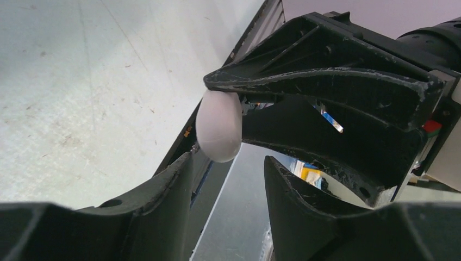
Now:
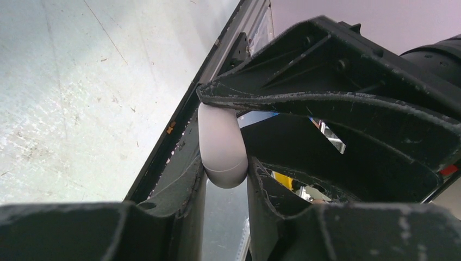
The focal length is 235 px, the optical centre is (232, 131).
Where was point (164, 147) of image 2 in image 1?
[181, 149]
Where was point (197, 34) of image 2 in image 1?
[211, 47]
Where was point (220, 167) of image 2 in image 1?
[212, 138]
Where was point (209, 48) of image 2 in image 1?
[224, 60]
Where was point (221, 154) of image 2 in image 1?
[214, 127]
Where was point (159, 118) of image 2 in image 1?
[176, 121]
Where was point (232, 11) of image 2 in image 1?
[246, 26]
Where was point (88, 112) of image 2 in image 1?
[113, 110]
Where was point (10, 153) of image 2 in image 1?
[50, 139]
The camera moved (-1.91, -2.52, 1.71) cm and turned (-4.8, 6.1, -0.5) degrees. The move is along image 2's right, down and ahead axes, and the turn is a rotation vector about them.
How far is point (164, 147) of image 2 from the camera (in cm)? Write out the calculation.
Same point in image 1: (181, 149)
Lens distortion: small
Without the rotation = (181, 149) rotated by (4.8, -6.1, 0.5) degrees = (154, 129)
Parallax in y = 129 - 147 = -18 px
Pixels from centre = 129 - 131 = -2 px
Depth = (focal length * move down - pixels from centre * move ahead) / parallax = (235 * (-2.52) - (-2) * 1.71) / (-18) = (-592.2 - (-3.42)) / (-18) = -588.78 / (-18) = 32.7 cm
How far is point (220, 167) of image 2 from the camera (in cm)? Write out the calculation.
Same point in image 1: (212, 138)
Lens distortion: small
Without the rotation = (212, 138) rotated by (4.8, -6.1, 0.5) degrees = (186, 118)
Parallax in y = 118 - 167 = -49 px
Pixels from centre = 118 - 131 = -13 px
Depth = (focal length * move down - pixels from centre * move ahead) / parallax = (235 * (-2.52) - (-13) * 1.71) / (-49) = (-592.2 - (-22.23)) / (-49) = -569.97 / (-49) = 11.6 cm
